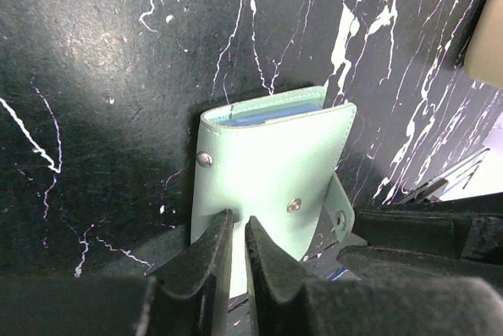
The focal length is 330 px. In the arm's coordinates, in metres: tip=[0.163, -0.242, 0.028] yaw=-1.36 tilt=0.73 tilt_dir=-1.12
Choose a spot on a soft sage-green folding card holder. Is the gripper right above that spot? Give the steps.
Soft sage-green folding card holder: at (274, 163)
Where the gripper would land: (236, 220)
Error right in the picture ≈ 0.019 m
Error up in the picture ≈ 0.026 m
Picture right, in the arm's axes = (cos(yaw), sin(yaw)) = (cos(-1.36), sin(-1.36)) = (0.209, -0.978)
Picture up, in the arm's axes = (-sin(yaw), cos(yaw)) = (0.978, 0.209)
Move = error right × picture right + error up × picture up = 0.019 × (0.209, -0.978) + 0.026 × (0.978, 0.209) = (0.029, -0.013) m
Goal = tip + move = (0.163, -0.242) + (0.029, -0.013) = (0.192, -0.255) m
Distance to move = √(0.029² + (-0.013)²) = 0.032 m
Lined up (within 0.02 m)? 0.032 ≥ 0.02, so no
